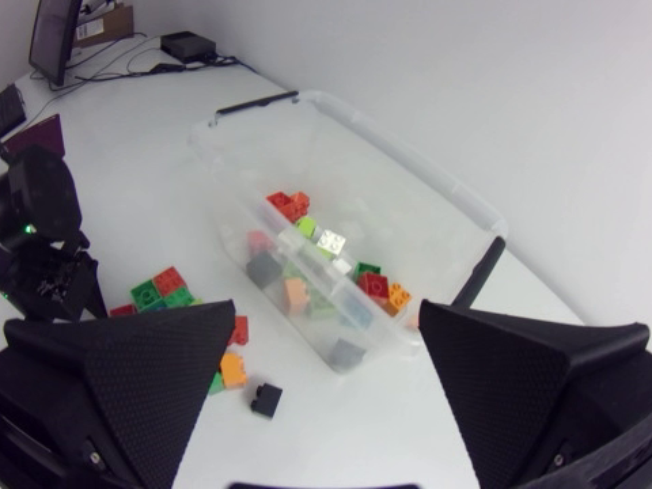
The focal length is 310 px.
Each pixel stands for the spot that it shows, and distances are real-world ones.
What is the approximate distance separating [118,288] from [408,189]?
0.368 metres

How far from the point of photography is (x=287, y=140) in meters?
0.367

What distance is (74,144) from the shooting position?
45.9 centimetres

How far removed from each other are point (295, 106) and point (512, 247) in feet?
1.539

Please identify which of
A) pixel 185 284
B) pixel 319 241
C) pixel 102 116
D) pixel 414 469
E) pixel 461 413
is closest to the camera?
pixel 461 413

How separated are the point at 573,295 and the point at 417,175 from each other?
1.461 feet

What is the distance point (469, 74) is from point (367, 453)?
0.569 metres

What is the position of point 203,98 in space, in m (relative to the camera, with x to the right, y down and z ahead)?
(-0.297, -0.346, 0.639)

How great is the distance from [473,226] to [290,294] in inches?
7.67

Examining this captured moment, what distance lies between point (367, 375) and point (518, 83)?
48.5 centimetres

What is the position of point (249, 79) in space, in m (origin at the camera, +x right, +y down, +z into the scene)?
(-0.214, -0.452, 0.747)

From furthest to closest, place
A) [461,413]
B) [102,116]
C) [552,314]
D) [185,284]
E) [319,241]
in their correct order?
[102,116] > [552,314] > [319,241] > [185,284] > [461,413]

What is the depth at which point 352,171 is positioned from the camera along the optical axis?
0.369 meters

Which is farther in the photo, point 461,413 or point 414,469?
point 414,469

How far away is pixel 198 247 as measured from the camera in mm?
387

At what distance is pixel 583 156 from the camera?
0.350 m

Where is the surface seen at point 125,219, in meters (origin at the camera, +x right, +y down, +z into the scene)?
(-0.295, -0.033, 0.385)

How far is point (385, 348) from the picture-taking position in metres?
0.176

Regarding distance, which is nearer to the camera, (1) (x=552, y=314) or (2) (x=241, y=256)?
(2) (x=241, y=256)

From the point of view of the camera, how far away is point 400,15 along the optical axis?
1.466ft

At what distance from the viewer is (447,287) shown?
339mm

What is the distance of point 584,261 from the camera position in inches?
16.34
